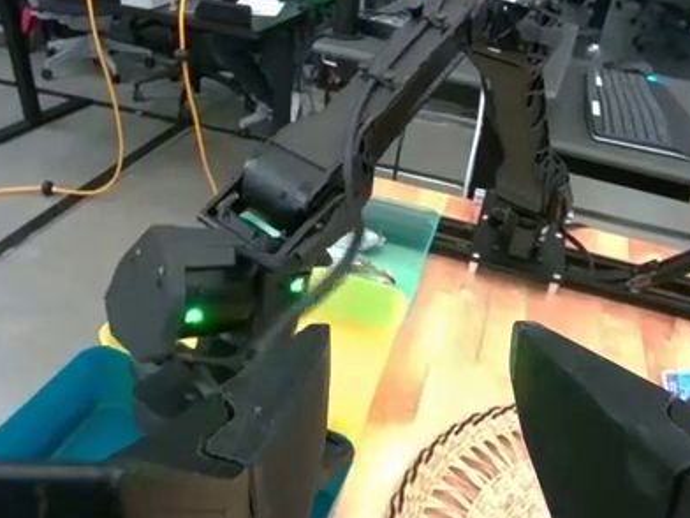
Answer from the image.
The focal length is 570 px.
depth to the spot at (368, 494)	48.8 centimeters
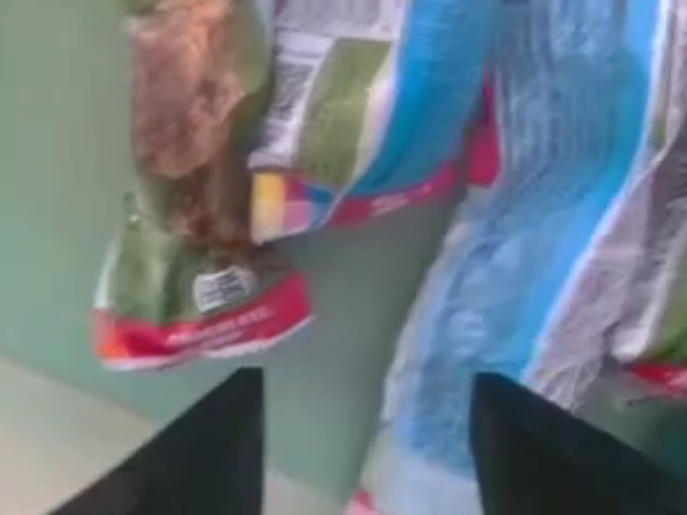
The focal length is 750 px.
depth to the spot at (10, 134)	14.7 centimeters
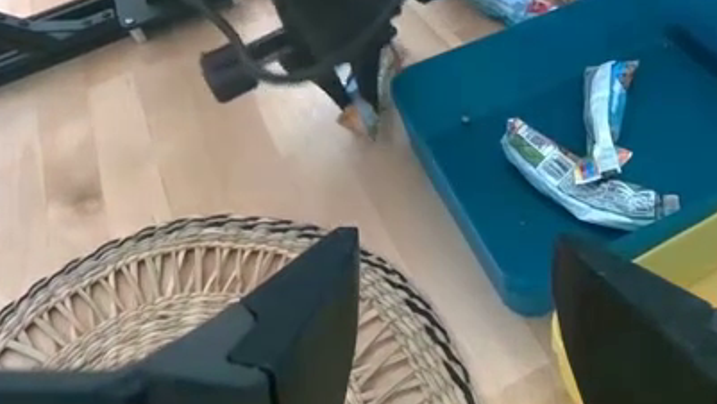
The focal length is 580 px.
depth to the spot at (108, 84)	56.9 centimeters
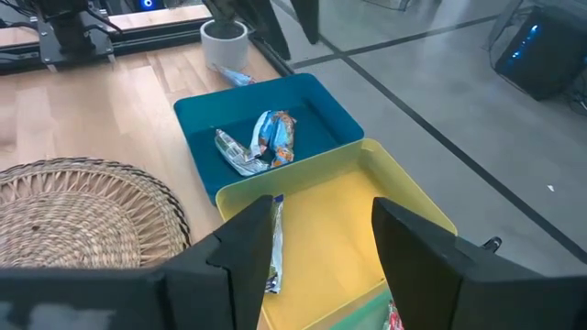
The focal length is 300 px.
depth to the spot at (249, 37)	71.2 centimeters
